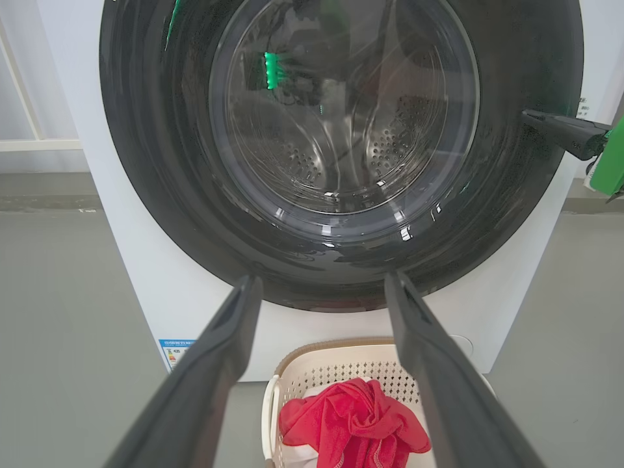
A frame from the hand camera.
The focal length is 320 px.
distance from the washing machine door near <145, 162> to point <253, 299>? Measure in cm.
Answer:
32 centimeters.
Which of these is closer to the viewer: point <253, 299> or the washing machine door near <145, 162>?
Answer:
Point <253, 299>.
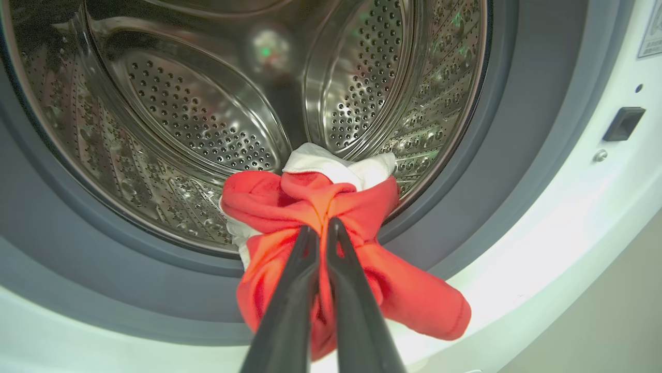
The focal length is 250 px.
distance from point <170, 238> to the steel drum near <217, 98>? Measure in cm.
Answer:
29 centimeters.
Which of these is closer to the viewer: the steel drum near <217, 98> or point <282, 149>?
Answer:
The steel drum near <217, 98>.
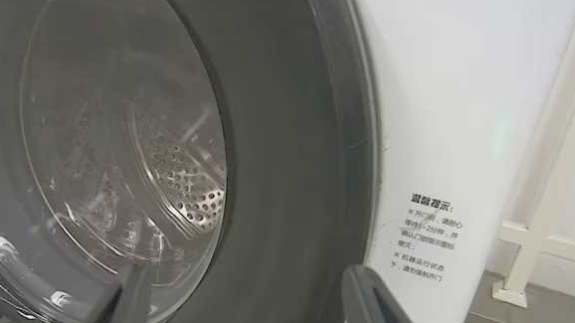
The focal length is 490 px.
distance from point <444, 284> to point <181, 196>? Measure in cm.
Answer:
19 centimeters.
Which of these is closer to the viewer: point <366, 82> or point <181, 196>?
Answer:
Point <366, 82>.
